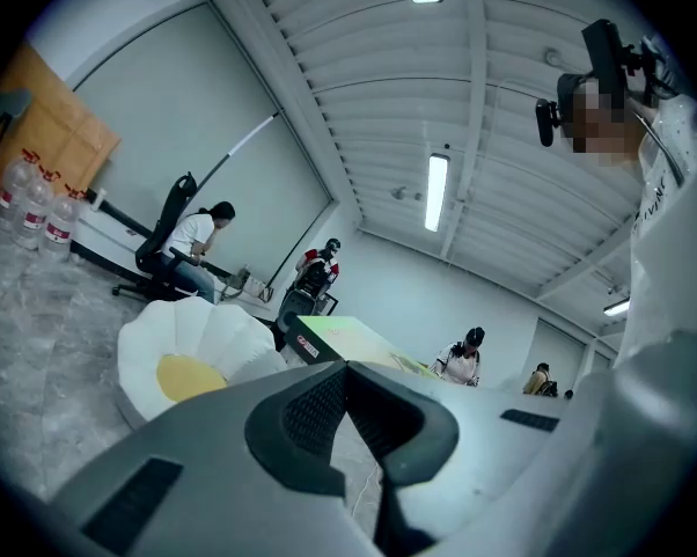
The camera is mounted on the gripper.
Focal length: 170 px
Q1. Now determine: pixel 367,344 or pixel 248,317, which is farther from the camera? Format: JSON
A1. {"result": "pixel 248,317"}

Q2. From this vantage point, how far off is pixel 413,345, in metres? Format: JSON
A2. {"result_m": 2.49}

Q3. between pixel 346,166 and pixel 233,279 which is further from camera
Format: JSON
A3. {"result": "pixel 346,166"}

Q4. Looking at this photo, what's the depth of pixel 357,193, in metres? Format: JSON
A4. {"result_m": 2.89}

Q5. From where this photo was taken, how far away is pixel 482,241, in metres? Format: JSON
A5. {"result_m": 2.15}

